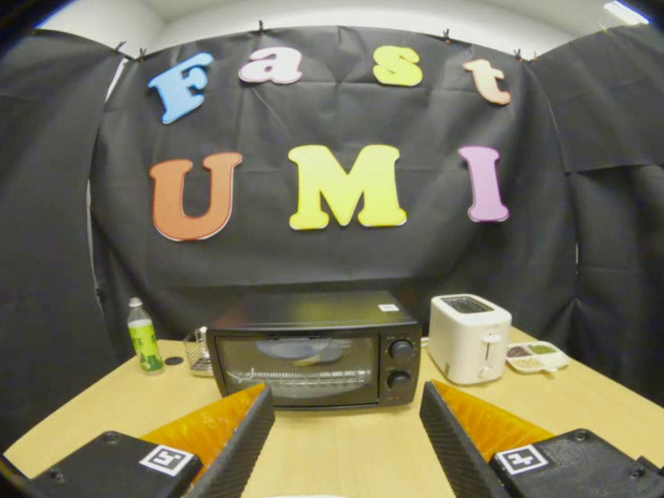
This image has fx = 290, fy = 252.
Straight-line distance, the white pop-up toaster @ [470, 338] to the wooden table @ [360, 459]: 31 centimeters.
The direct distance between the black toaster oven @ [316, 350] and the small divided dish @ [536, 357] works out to 52 centimeters.
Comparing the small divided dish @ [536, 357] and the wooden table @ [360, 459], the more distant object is the small divided dish.
